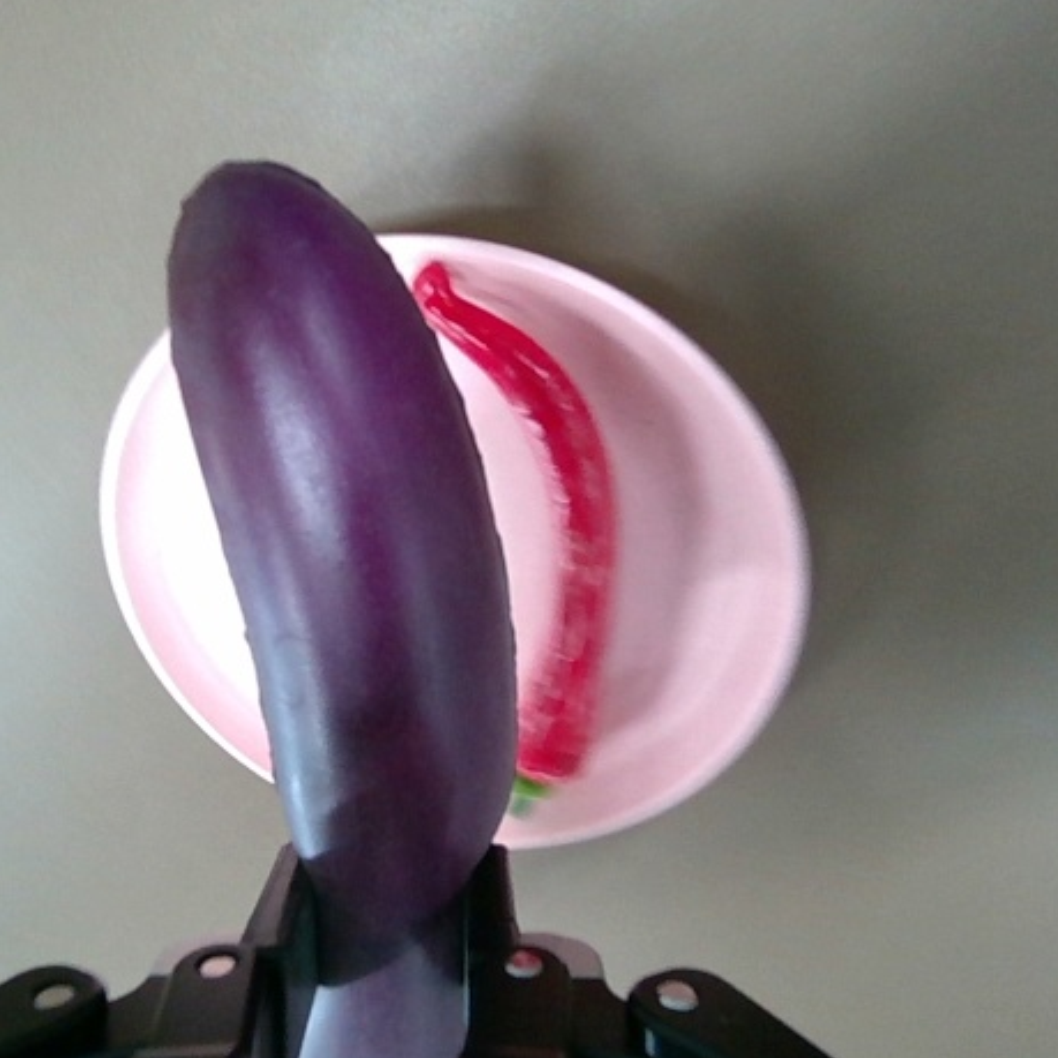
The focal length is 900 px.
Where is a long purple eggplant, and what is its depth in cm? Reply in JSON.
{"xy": [339, 466], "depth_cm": 11.8}
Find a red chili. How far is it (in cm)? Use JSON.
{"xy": [561, 699], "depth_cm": 26.4}
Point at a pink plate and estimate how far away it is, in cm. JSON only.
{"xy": [713, 561], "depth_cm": 24.7}
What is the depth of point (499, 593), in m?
0.138
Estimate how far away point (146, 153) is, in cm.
22.7
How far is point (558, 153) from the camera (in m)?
0.210
